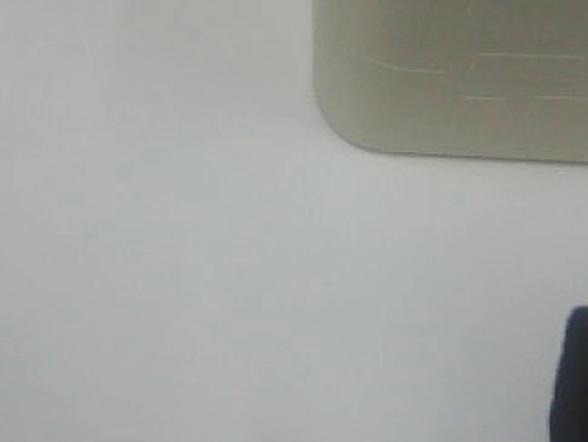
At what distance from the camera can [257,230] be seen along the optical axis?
0.375 m

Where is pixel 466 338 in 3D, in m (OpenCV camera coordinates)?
(0.064, 0.044, 0.361)

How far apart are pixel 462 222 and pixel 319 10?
0.105 m

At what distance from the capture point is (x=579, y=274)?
1.241 feet

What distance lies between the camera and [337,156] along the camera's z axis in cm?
39.6

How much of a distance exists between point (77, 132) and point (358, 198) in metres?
0.124

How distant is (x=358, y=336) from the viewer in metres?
0.357

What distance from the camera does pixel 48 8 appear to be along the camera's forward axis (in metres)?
0.422

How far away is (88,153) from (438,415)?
17.5 cm

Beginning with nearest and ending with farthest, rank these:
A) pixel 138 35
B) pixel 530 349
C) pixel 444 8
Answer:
pixel 444 8 < pixel 530 349 < pixel 138 35

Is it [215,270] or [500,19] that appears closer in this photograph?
[500,19]

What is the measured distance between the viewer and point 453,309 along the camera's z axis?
0.366 meters

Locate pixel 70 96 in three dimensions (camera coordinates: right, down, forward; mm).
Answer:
(-100, -55, 400)

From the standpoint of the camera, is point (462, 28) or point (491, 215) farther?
point (491, 215)

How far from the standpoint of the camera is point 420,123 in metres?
0.372

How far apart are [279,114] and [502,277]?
115mm

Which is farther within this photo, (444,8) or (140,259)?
(140,259)

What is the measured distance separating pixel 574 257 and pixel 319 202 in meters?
0.102

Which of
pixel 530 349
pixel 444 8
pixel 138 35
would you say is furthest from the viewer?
pixel 138 35

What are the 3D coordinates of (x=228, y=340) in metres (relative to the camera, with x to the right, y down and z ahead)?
(-0.025, 0.045, 0.352)

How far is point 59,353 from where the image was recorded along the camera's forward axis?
13.52 inches

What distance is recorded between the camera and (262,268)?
1.204ft

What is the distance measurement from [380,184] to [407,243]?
0.029 m
